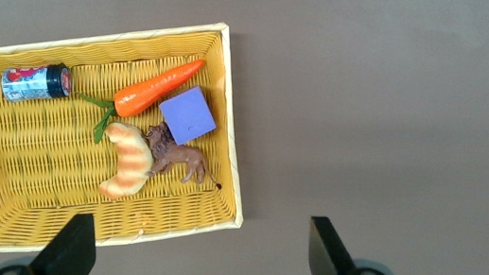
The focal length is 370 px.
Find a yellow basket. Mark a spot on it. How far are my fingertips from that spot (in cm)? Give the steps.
Where the fingertips would meet: pixel (206, 224), depth ≈ 16.4 cm
Yellow basket: pixel (31, 167), depth ≈ 55.5 cm
Ahead = object depth - fingertip depth = 55.5 - 16.4 = 39.1 cm
Right of the fingertips ≈ -29.2 cm
Down from the fingertips ≈ 5.7 cm
Total distance = √(ahead² + right² + down²) = √(39.1² + (-29.2)² + 5.7²) = 49.1 cm
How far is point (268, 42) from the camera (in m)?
0.56
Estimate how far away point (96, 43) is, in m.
0.48
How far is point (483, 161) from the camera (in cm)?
59.8
